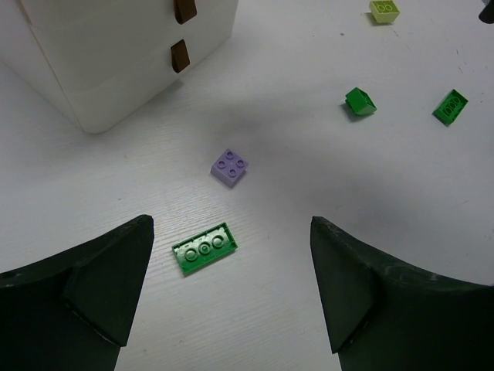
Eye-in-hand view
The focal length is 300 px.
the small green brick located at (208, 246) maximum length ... 63 millimeters
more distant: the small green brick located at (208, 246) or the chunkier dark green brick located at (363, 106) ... The chunkier dark green brick
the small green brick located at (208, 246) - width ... 32 millimeters
